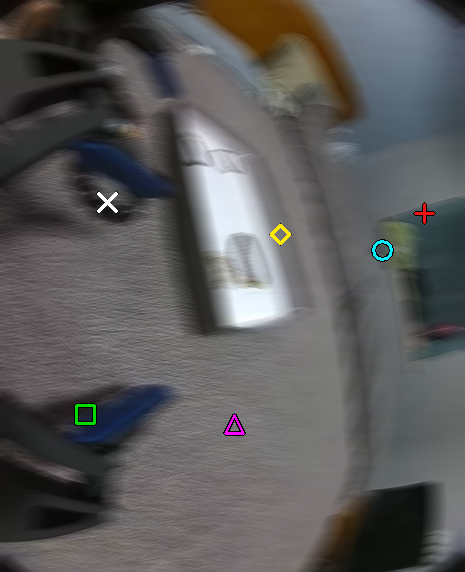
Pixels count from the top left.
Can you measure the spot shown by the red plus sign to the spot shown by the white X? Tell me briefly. About 262.4cm apart.
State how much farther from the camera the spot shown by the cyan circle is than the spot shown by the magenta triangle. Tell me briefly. Just about 171.4cm.
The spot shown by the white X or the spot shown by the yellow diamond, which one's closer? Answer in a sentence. The spot shown by the white X is closer to the camera.
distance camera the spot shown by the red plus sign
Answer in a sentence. That's 166.8cm.
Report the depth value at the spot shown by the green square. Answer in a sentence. The spot shown by the green square sits about 9.7cm away.
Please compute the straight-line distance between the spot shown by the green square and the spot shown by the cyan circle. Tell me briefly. About 241.4cm.
